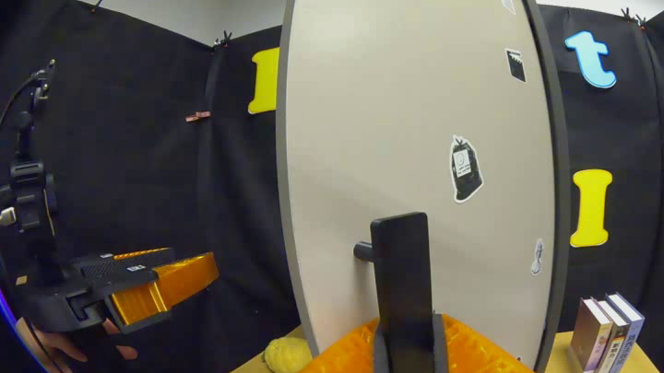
**Question:** I want the one farther from the camera, the spot at column 254, row 236 or the door at column 415, row 149.
**Answer:** spot at column 254, row 236

**Question:** Can you estimate how far the spot at column 644, row 180 is from the door at column 415, row 149 (inches)?
**Answer:** 46.6

**Question:** How far from the camera would you say the spot at column 644, row 180 is (inches)?
**Answer:** 25.0

**Question:** Estimate the camera's range to the spot at column 314, row 84. Give it in inches.
**Answer:** 5.5

**Question:** The spot at column 426, row 106 vs the spot at column 156, row 181, which is nearer the lens?
**Answer:** spot at column 426, row 106

**Question:** What's the depth to the spot at column 266, row 250 (inches)?
**Answer:** 36.7

**Question:** Say the depth of the spot at column 553, row 125. Give it in inches.
**Answer:** 11.3

**Question:** The spot at column 156, row 181 to the spot at column 426, row 106, how far (inches)?
**Answer:** 43.0

